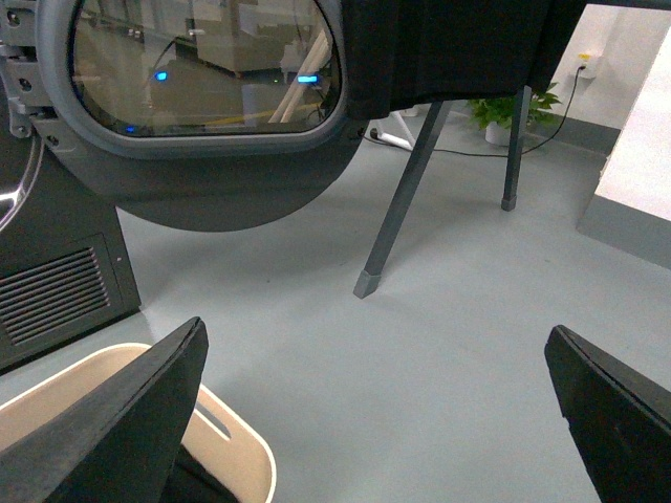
What is the depth value of the point at (110, 464)? No need to be exact. Tell me briefly.
Answer:
From the viewpoint of this photo, the point at (110, 464) is 0.06 meters away.
Is it the case that the point at (529, 60) lies farther from the camera than the point at (658, 398)?
Answer:
Yes
At what distance from the camera does the dryer at (64, 293) appear? No need to be exact. Tell me briefly.
Answer:
Looking through the camera, the dryer at (64, 293) is about 0.74 meters away.
